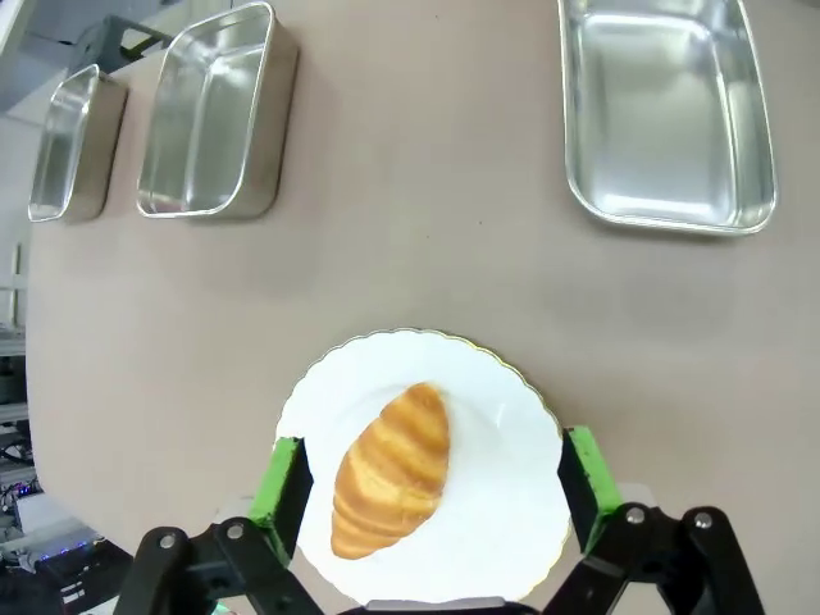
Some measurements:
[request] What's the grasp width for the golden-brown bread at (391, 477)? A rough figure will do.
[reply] Approx. 7 centimetres.
